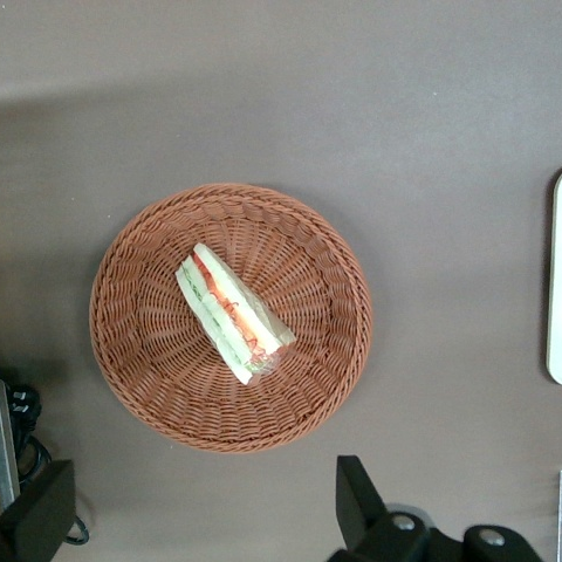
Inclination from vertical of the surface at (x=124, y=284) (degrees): 29°
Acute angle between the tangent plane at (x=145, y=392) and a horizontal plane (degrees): 58°
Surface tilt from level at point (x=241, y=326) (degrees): 39°
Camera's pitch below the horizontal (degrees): 77°
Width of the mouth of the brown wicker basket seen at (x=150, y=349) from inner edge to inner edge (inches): 10.7 inches
